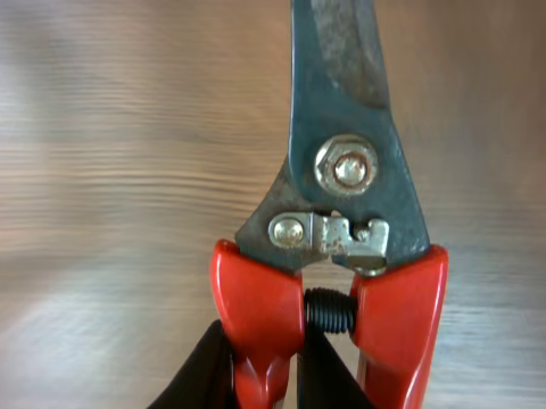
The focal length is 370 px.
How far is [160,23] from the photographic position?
15.0 cm

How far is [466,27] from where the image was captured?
15.3 cm

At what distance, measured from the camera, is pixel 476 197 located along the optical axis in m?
0.172

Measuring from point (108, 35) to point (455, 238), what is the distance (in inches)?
7.06

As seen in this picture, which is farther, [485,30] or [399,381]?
[485,30]

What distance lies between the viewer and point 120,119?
6.28 inches

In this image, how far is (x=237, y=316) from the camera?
8.0 centimetres

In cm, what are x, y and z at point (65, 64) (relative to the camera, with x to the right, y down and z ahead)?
(-8.8, -6.0, 15.3)

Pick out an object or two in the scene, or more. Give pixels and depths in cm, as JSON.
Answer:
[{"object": "shears", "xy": [341, 227], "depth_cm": 7.8}]

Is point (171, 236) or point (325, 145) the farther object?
point (171, 236)

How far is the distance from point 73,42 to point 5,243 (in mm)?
100

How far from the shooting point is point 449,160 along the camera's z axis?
0.548 feet

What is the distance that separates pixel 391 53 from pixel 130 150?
0.395 ft

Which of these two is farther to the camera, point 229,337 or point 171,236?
point 171,236

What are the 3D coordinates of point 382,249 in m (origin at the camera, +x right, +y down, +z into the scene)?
(0.023, 0.009, 0.079)

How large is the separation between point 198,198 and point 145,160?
0.029 meters

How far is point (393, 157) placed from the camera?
0.075 meters

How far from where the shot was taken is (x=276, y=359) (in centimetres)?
8.1
